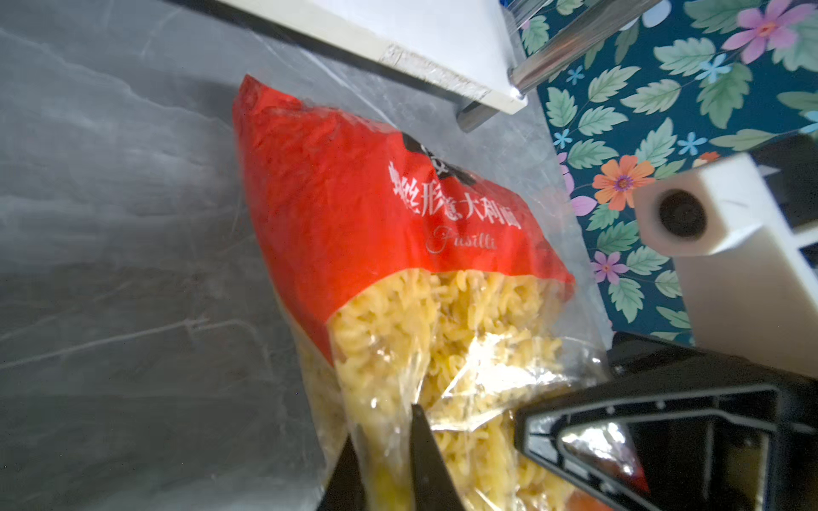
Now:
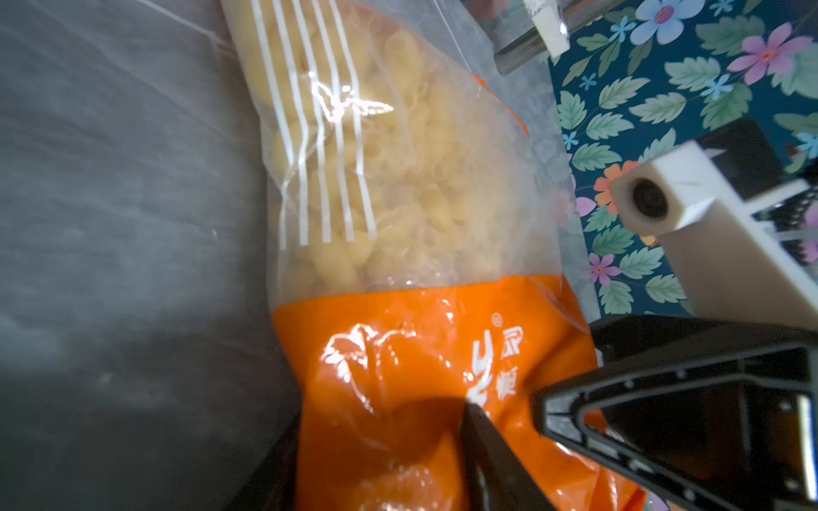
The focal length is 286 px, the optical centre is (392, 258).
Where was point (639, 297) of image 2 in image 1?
[649, 293]
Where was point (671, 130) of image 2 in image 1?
[667, 120]
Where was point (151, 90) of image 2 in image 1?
[152, 400]
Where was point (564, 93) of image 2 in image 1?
[551, 90]
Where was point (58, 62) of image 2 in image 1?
[94, 423]
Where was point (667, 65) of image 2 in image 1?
[657, 50]
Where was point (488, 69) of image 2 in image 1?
[451, 138]
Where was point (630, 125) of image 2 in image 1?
[624, 118]
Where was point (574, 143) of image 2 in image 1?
[568, 141]
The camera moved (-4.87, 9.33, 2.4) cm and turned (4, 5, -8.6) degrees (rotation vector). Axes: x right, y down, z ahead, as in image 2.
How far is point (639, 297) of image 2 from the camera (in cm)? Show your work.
Same point in image 1: (649, 293)
Lens distortion: small
Without the rotation = (649, 293) rotated by (-4, -5, 8.6) degrees = (602, 345)
Shift in y = 345 − 297 = 48 px
Pixels from centre = 345 − 258 = 87 px
Depth = (focal length × move down − pixels from centre × move ahead) ÷ shift = (286 × 9.33 − 87 × 2.4) ÷ 48 = (2668.38 − 208.8) ÷ 48 = 2459.58 ÷ 48 = 51.2 cm
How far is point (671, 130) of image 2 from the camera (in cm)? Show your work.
Same point in image 1: (667, 120)
Lens distortion: small
Without the rotation = (667, 120) rotated by (-4, -5, 8.6) degrees = (631, 189)
Shift in y = 189 − 130 = 59 px
Pixels from centre = 189 − 258 = -69 px
Depth = (focal length × move down − pixels from centre × move ahead) ÷ shift = (286 × 9.33 − (-69) × 2.4) ÷ 59 = (2668.38 − (-165.6)) ÷ 59 = 2833.98 ÷ 59 = 48.0 cm
